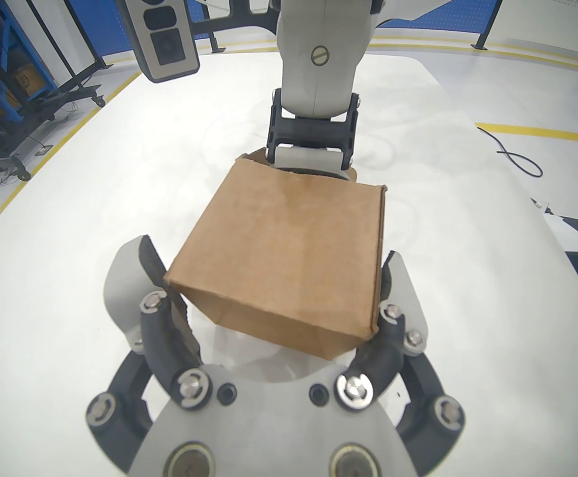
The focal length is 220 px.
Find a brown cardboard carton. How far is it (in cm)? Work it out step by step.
Position in the image: (280, 259)
Edge pixels: (196, 225), (379, 279)
Span in pixels = √((379 − 196)² + (279 − 225)²) = 191 px
Actual span ≈ 8.4 cm
Depth = focal length × actual span ÷ span in pixels = 220 × 8.4 ÷ 191 = 9.7 cm
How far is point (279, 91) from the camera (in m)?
0.12
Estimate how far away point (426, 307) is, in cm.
15.2
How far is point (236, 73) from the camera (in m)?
0.40
